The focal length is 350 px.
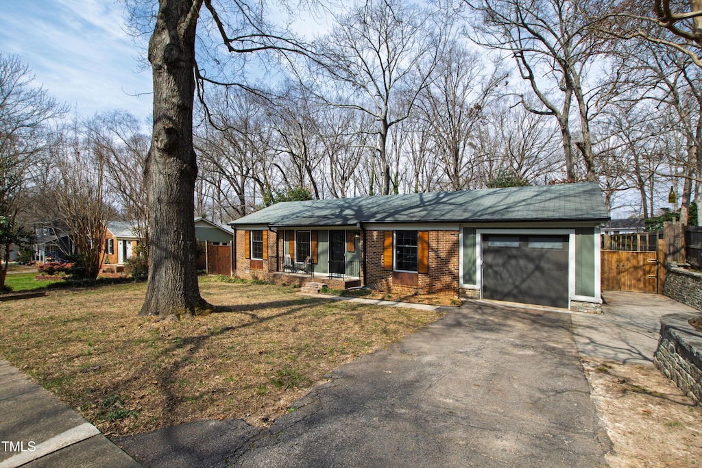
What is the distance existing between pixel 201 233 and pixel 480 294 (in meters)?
20.9

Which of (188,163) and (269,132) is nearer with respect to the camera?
(188,163)

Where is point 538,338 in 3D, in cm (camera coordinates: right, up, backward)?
(388, -216, -732)

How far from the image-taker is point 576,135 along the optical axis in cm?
2147

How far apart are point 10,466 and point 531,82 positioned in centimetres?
2475

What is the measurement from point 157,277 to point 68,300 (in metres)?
5.52

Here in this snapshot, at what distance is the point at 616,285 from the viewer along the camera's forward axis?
1443 centimetres

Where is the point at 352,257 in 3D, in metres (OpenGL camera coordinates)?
(0.04, -0.98, -14.82)

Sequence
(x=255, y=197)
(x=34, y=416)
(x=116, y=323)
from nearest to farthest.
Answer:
(x=34, y=416), (x=116, y=323), (x=255, y=197)

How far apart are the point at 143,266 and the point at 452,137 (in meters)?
21.9

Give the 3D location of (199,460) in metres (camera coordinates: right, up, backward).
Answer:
(-1.29, -1.92, -3.00)

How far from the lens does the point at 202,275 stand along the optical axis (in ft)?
67.5

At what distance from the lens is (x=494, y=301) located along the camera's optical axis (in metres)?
11.5

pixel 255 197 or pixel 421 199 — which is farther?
pixel 255 197

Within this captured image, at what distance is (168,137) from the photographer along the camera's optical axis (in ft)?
23.9

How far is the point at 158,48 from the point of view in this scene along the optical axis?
7641 millimetres

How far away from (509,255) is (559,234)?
154 centimetres

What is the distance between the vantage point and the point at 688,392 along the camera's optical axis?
174 inches

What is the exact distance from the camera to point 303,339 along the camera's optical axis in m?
6.66

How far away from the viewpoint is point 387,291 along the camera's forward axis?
44.3ft

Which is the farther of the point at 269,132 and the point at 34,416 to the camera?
the point at 269,132

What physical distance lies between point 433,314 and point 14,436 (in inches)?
327

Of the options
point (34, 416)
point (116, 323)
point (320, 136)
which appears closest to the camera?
point (34, 416)
